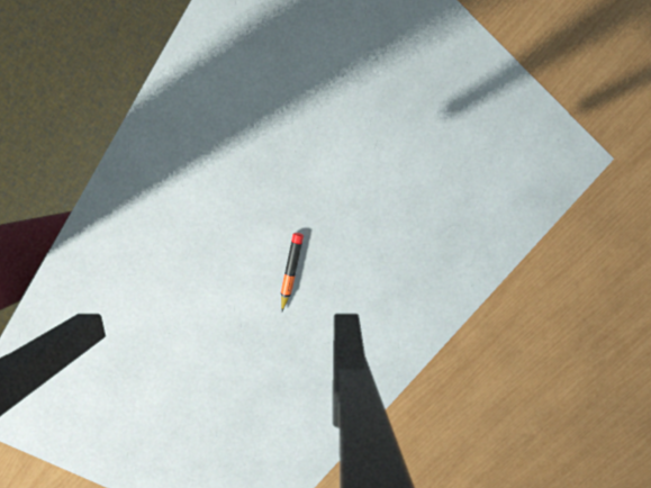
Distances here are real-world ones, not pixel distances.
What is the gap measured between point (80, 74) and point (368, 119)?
4.288 feet

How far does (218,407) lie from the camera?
1.168ft

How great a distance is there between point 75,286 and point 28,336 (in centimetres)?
8.1

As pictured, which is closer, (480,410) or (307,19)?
(307,19)

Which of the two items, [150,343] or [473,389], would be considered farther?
[473,389]

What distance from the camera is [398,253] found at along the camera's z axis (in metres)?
0.312

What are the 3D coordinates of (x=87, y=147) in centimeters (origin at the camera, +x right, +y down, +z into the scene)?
(-88.8, -36.0, 115.0)

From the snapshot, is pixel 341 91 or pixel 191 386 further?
pixel 191 386

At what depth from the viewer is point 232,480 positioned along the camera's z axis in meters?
0.385

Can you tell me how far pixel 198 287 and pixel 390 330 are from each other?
8.41 inches

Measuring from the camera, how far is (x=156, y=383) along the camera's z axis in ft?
1.134

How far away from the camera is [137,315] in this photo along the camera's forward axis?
0.324 meters

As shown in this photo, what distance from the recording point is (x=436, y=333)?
0.338 meters

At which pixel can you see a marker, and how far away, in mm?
(291,268), 302 mm

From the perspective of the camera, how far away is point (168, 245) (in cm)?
30.5

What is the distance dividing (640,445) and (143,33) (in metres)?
1.604

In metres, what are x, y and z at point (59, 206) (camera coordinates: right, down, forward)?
(-1.034, -0.147, 1.203)

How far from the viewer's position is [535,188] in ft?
0.977
